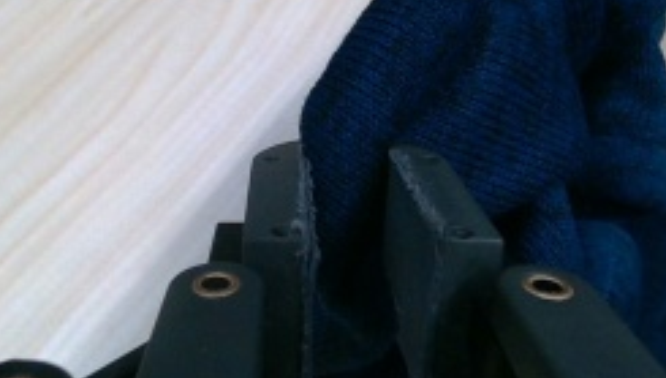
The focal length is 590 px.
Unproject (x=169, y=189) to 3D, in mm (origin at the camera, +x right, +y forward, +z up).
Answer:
(-70, 250, 0)

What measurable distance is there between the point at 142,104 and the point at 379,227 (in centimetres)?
19.7

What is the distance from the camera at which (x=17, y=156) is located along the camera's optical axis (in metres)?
0.256

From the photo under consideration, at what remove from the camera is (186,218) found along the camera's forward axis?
244 mm

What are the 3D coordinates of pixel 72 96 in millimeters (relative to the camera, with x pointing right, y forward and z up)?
(-124, 271, 44)

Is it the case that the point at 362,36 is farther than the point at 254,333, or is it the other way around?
the point at 362,36

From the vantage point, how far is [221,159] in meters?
0.258

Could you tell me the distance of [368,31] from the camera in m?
0.096

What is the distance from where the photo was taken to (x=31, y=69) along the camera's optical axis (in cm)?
27.8

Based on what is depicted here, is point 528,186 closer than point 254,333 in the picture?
No

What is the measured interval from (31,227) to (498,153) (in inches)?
8.24

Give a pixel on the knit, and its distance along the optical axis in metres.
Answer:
[477,85], 0.100 metres

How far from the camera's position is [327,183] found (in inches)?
3.93

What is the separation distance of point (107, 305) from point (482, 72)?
0.182 metres

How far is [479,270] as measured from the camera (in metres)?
0.074

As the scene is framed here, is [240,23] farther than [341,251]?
Yes

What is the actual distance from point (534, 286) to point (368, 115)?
0.038 metres

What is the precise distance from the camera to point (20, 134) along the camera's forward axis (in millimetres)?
261
